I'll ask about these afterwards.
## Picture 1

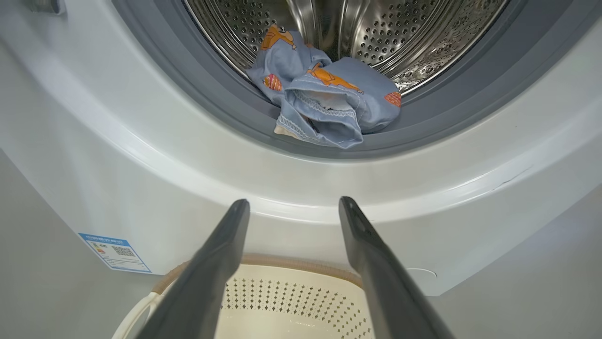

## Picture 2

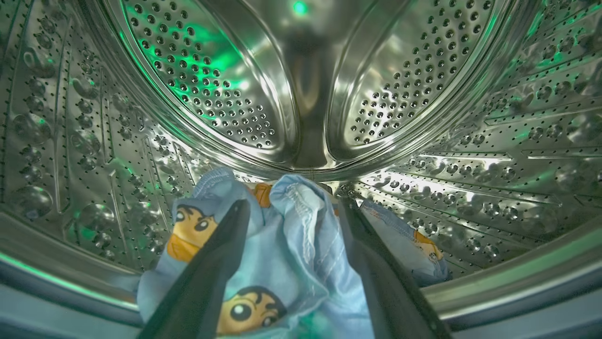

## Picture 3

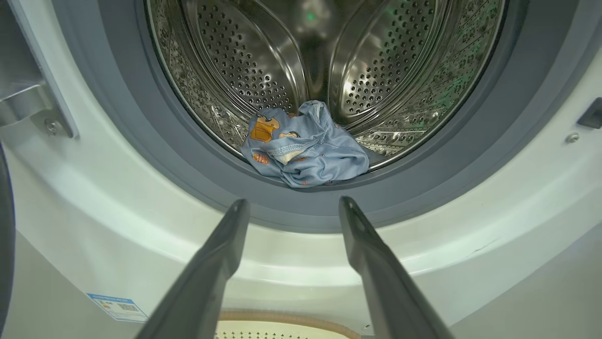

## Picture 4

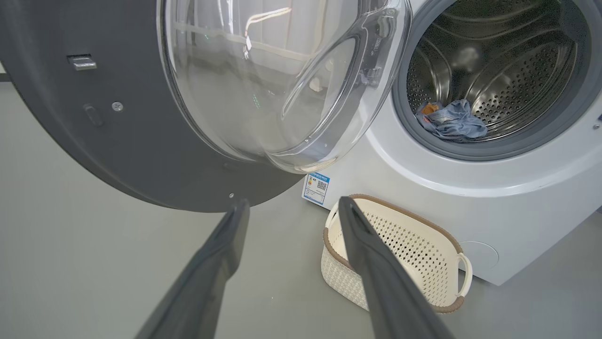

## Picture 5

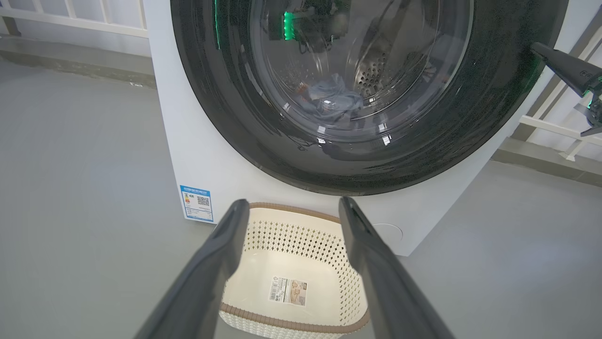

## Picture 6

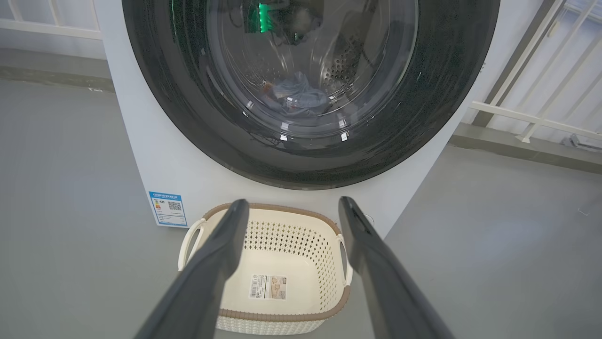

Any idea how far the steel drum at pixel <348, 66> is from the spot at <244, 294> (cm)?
48.4 centimeters or so.
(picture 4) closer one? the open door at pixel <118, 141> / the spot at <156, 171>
That's the open door at pixel <118, 141>.
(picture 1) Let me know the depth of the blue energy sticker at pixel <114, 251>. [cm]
The blue energy sticker at pixel <114, 251> sits about 33.1 centimeters away.
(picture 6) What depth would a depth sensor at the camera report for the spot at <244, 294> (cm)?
48.6 centimeters or so.
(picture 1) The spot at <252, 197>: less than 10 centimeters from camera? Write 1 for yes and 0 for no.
0
